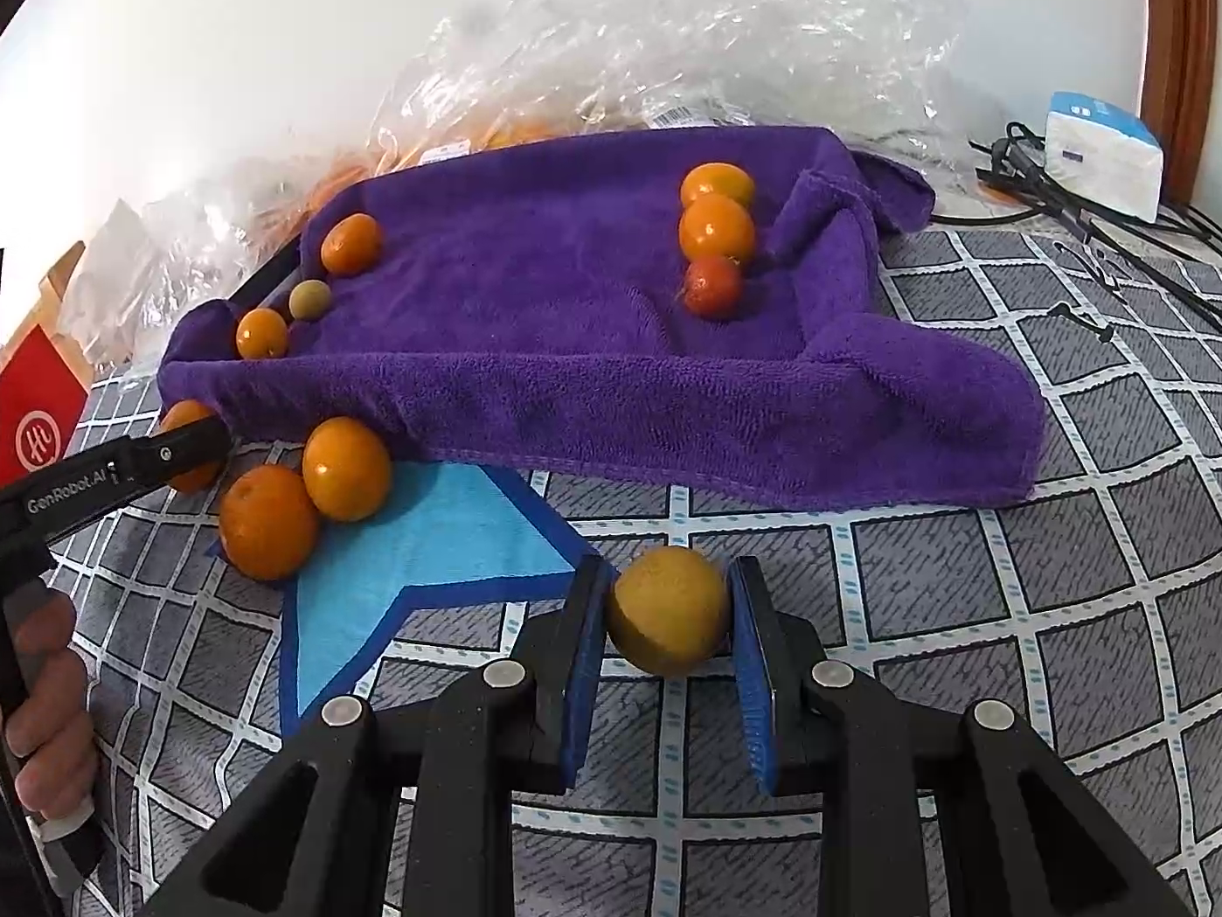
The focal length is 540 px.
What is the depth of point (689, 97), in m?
0.288
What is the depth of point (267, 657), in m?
0.123
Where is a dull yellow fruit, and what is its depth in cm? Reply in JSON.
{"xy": [668, 609], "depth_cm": 10.2}
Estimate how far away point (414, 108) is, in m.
0.336
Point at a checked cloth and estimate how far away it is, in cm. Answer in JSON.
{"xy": [1094, 581], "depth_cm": 10.5}
